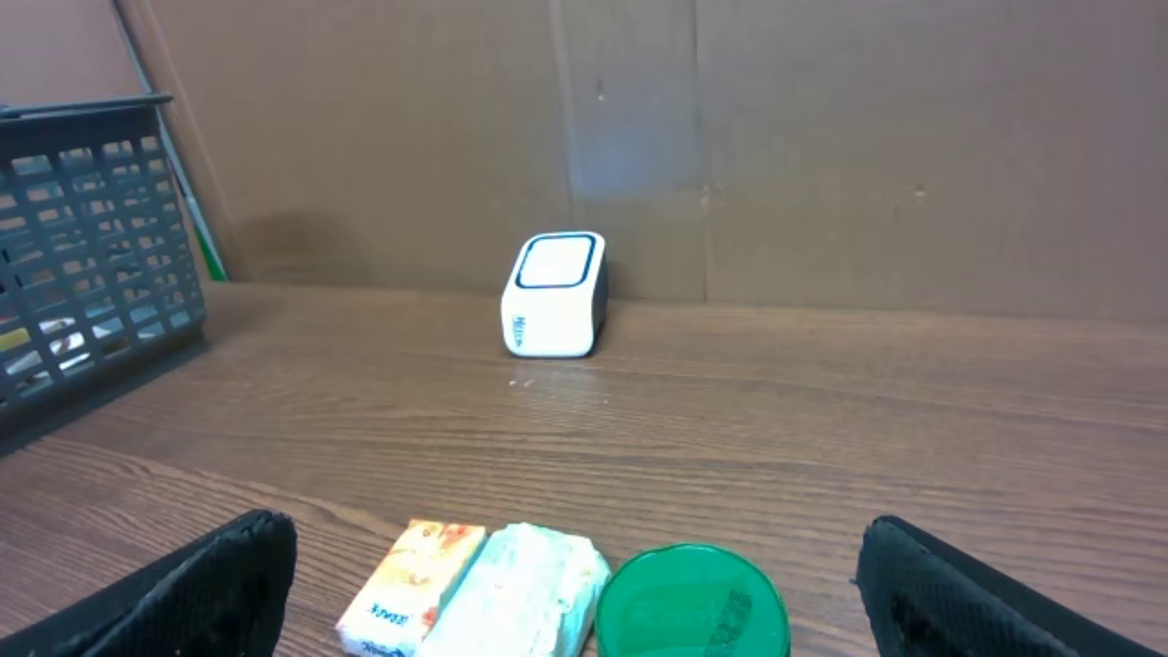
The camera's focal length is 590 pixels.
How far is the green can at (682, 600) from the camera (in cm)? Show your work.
Physical span ≈ 6.2 cm
Edges: (601, 600), (782, 600)
Span in the image = 782 - 601 = 181 px
Depth = focal length × physical span / span in the image = 590 × 6.2 / 181 = 20.2 cm
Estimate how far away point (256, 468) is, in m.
0.46
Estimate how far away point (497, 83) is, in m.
0.64
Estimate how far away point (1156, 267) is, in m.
0.47
